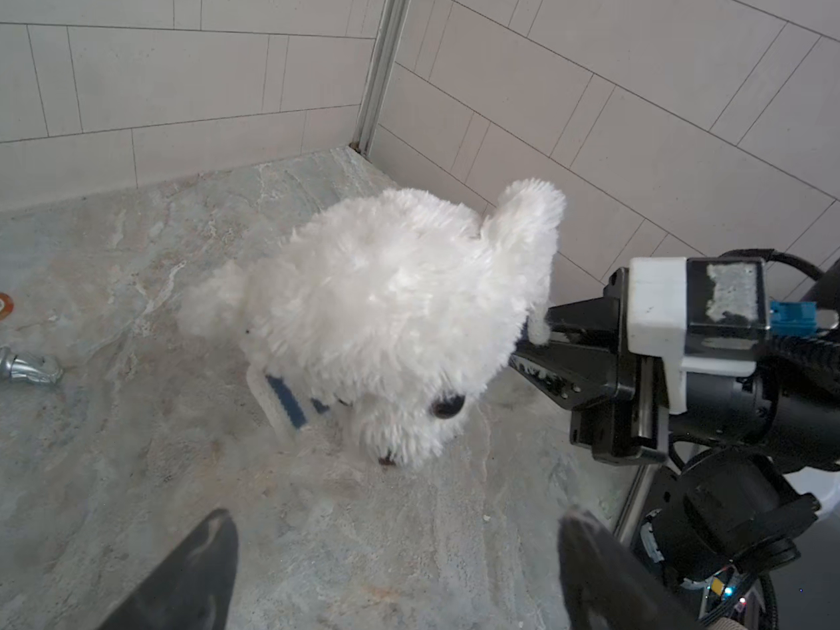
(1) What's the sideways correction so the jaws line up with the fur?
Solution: 0.3cm left
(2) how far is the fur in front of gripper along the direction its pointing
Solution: roughly 9.6cm
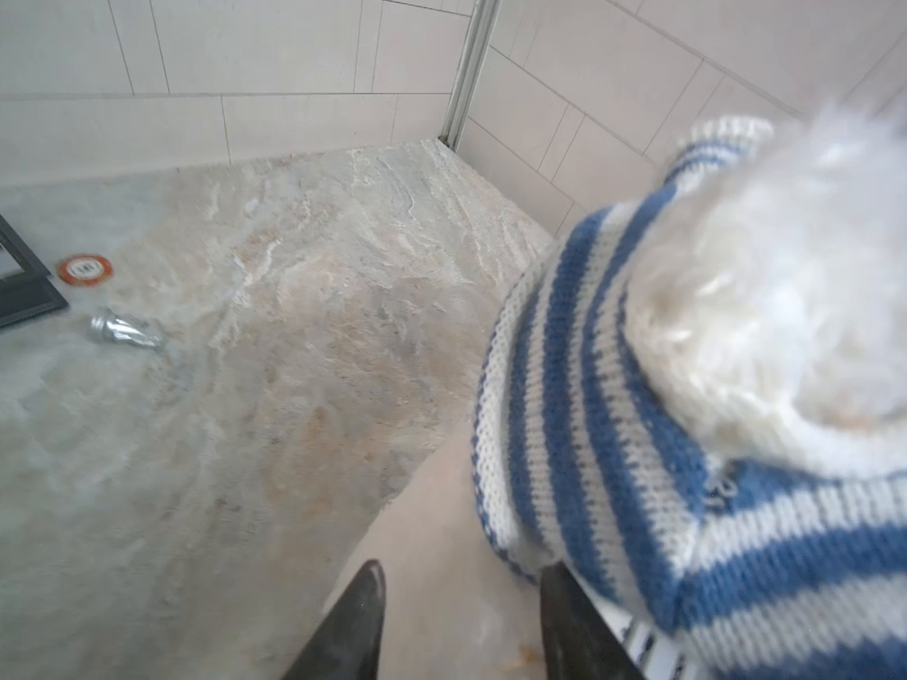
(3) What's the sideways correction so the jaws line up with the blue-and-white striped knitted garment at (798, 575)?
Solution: 5.8cm right
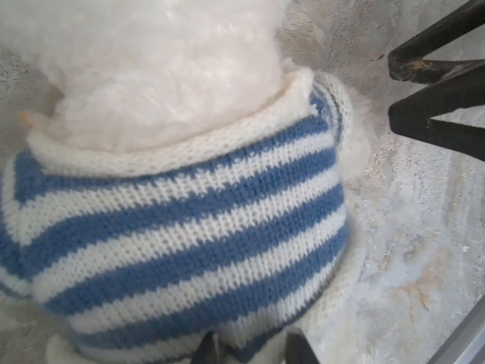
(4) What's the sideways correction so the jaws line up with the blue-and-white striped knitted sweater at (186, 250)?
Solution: 1.8cm left
